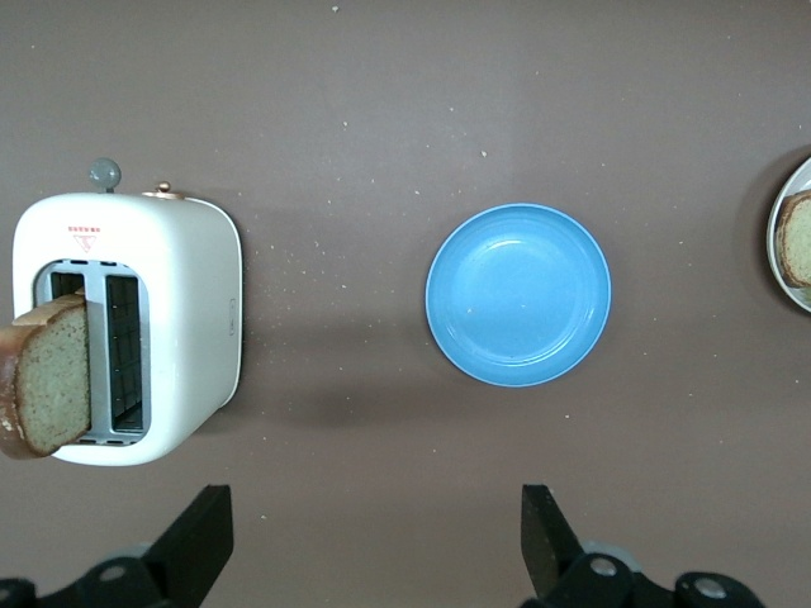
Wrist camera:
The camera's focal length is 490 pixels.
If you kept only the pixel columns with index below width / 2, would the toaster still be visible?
yes
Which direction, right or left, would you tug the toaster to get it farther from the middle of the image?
left
